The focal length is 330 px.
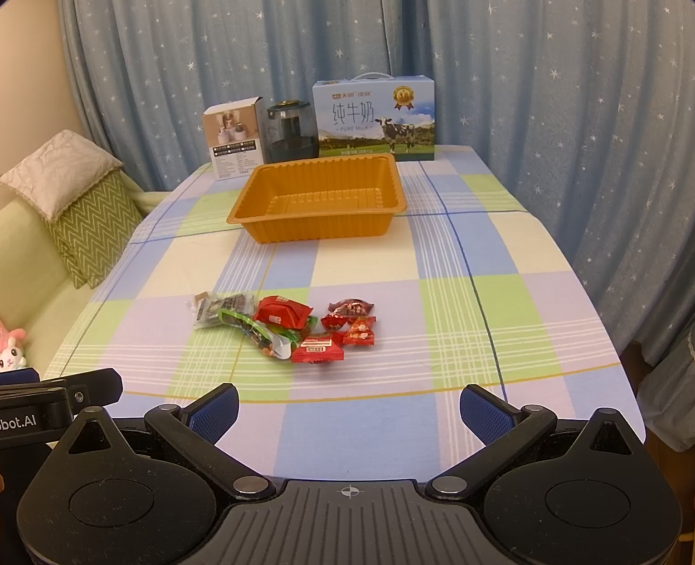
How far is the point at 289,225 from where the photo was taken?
51.6 cm

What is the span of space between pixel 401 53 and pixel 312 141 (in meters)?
0.369

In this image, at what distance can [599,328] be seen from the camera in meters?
0.349

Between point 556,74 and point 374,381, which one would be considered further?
point 556,74

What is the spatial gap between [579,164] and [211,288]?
104.6 centimetres

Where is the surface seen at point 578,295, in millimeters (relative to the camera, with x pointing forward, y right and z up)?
(398, 325, -13)

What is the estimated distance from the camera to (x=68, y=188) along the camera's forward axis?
0.944m

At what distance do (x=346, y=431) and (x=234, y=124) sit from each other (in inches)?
28.76

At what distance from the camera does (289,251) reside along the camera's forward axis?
53.1 cm

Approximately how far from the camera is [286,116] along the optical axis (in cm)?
72.8

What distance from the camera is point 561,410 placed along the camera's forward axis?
280 millimetres

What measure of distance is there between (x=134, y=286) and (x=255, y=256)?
22.9cm

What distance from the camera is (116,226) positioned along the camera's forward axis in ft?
3.810

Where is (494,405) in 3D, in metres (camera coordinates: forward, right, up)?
(0.098, 0.048, -0.040)

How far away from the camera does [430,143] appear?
75.8 centimetres

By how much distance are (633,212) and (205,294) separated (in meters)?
1.250

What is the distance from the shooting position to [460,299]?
419mm

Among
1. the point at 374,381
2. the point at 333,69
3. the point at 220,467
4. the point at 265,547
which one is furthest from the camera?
the point at 333,69

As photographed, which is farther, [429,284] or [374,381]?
[429,284]

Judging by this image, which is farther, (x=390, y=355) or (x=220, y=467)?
(x=390, y=355)

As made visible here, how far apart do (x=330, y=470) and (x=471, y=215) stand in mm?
484

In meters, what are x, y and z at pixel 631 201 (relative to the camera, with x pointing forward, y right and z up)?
(0.814, 0.943, 0.293)

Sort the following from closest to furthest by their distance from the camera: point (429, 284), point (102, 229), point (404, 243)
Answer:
point (429, 284), point (404, 243), point (102, 229)
